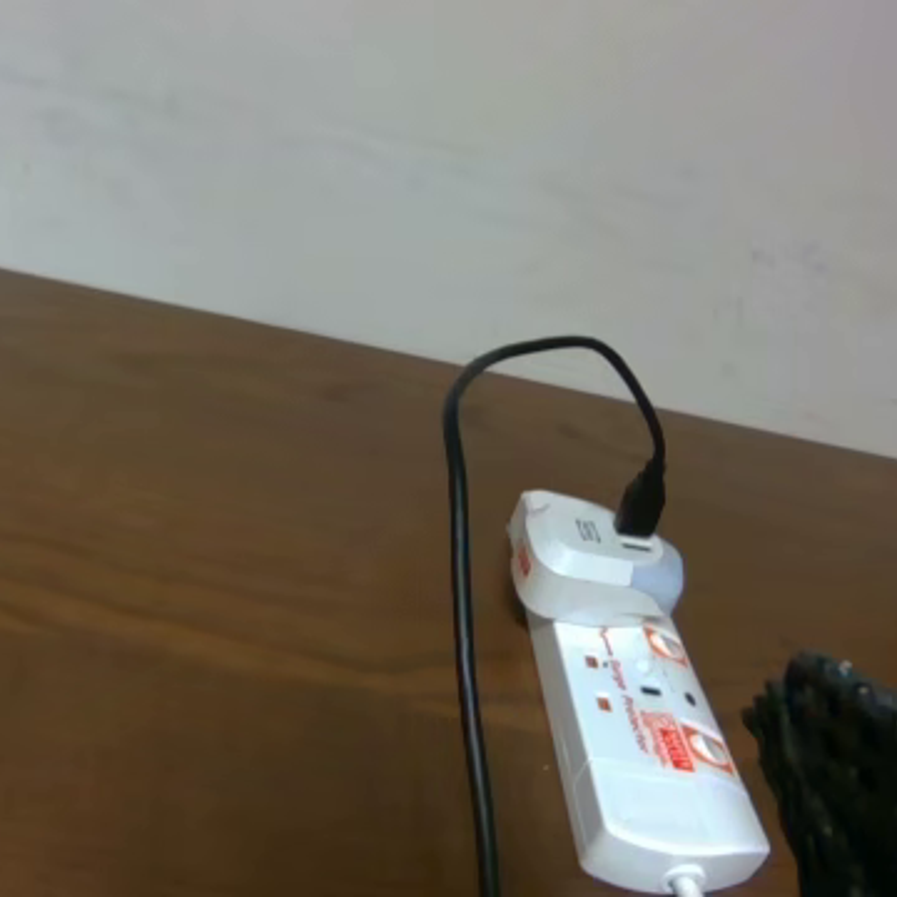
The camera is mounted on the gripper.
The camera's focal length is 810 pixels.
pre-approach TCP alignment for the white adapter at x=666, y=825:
Right: 0.105 m and down: 0.153 m
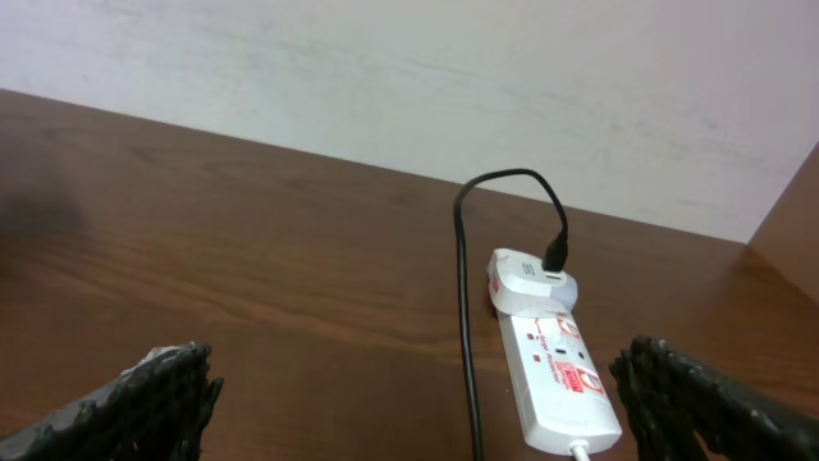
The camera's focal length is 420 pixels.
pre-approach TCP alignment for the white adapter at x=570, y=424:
Right: 0.104 m and down: 0.152 m
